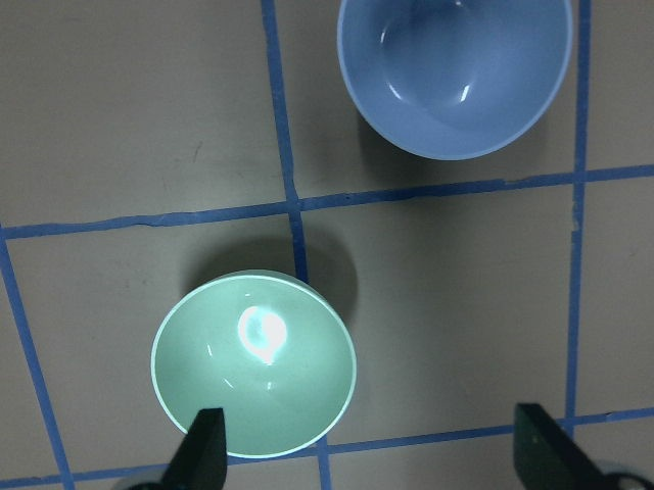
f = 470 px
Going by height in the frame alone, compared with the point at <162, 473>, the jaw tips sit higher.
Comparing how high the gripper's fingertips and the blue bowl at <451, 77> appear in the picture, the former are lower.
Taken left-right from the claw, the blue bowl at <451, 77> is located 7.8cm right.
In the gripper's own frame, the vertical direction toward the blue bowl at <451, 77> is up.
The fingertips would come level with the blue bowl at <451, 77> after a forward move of 21.8cm.
